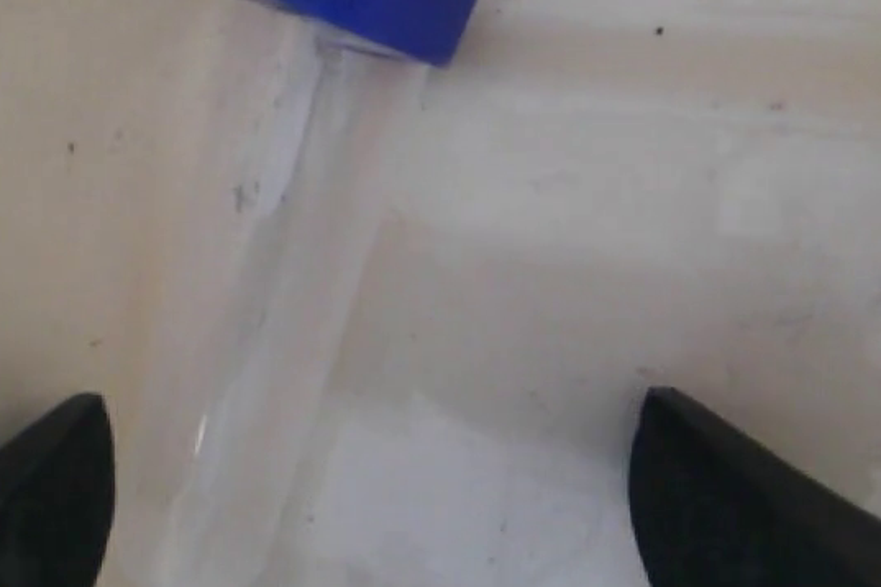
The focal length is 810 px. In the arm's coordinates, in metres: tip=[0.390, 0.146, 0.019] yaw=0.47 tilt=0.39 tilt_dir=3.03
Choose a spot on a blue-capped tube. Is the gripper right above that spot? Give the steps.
Blue-capped tube: pixel (287, 318)
Where the gripper would land: (406, 411)
Gap right in the picture ≈ -0.021 m
Gap up in the picture ≈ 0.014 m
Picture right, in the arm's axes = (cos(yaw), sin(yaw)) = (cos(0.47), sin(0.47)) = (0.892, 0.453)
Picture up, in the arm's axes = (-sin(yaw), cos(yaw)) = (-0.453, 0.892)
Move = gap right × picture right + gap up × picture up = -0.021 × (0.892, 0.453) + 0.014 × (-0.453, 0.892) = (-0.025, 0.003) m
Target = tip + move = (0.390, 0.146) + (-0.025, 0.003) = (0.365, 0.149) m
Length of the move = √((-0.025)² + 0.003²) = 0.025 m
Lined up (within 0.02 m)? 0.025 ≥ 0.02, so no
